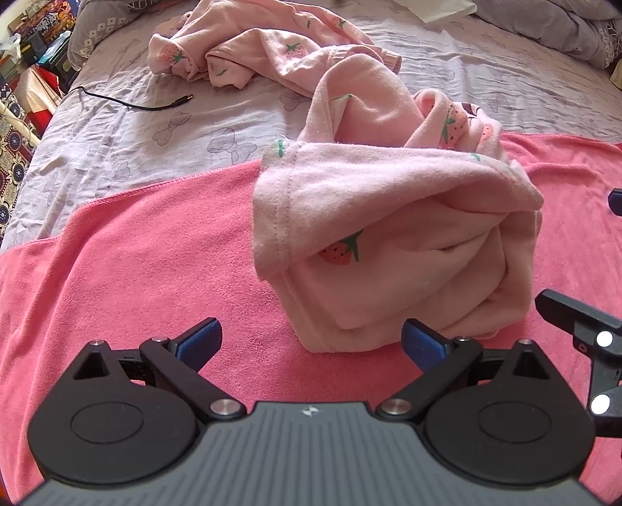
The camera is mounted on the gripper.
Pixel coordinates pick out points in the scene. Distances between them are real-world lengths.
what is distance between the spot at pixel 229,121 and the spot at pixel 441,438
32.9 cm.
Of the spot at pixel 229,121 and the spot at pixel 406,307, which has the smaller depth?
The spot at pixel 406,307.
What's the depth to the spot at pixel 441,438?
4.6 cm.
Is the spot at pixel 185,369 in front of the spot at pixel 161,267, as seen from the camera? Return a boolean.
True
What's the range from the camera to the spot at pixel 349,156?
14.3 cm.
